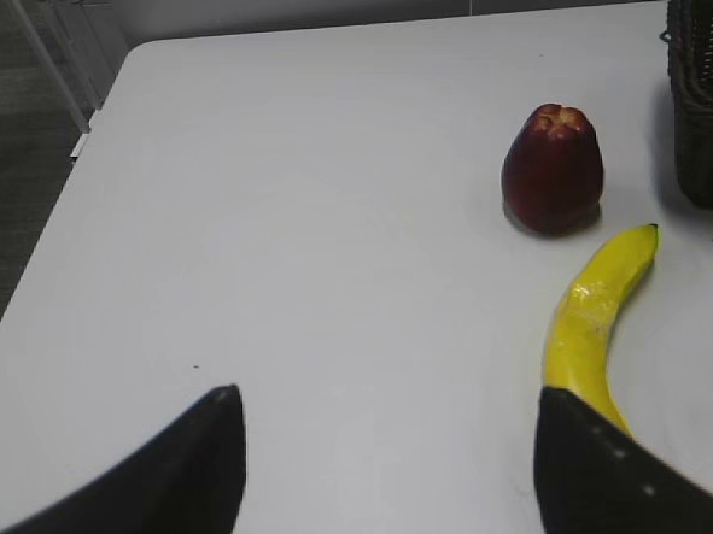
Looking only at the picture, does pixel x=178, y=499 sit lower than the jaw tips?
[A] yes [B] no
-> [A]
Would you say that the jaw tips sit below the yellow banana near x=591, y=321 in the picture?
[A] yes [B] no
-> [A]
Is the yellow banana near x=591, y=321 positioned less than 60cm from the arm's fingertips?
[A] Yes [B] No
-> [A]
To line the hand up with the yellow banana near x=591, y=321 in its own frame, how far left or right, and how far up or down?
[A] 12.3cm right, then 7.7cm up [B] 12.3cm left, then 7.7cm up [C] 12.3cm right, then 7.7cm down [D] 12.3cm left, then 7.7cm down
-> [C]
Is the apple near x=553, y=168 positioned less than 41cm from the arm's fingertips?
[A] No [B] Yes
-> [B]
